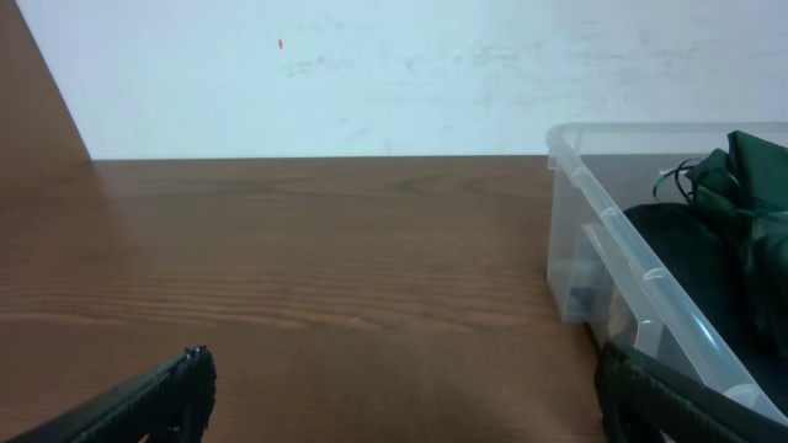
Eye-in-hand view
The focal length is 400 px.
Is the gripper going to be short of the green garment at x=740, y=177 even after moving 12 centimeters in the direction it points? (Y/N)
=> Y
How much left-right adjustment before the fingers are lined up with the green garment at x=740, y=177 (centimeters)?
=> 20.2 right
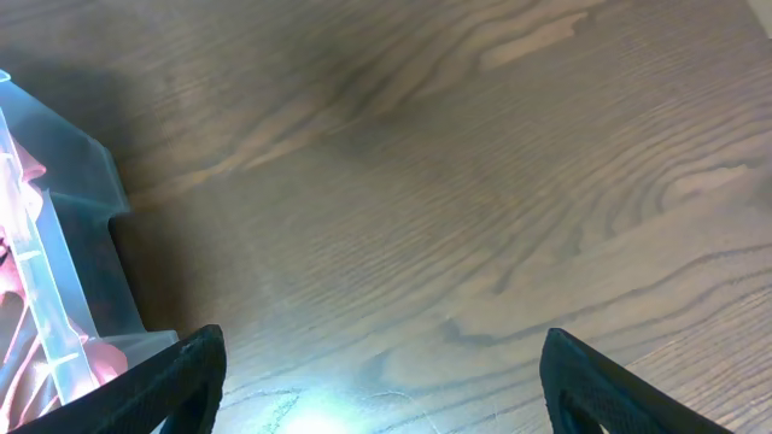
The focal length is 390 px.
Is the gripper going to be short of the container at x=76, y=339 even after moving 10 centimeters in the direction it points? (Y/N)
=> N
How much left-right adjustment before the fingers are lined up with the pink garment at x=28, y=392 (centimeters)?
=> 15.7 left
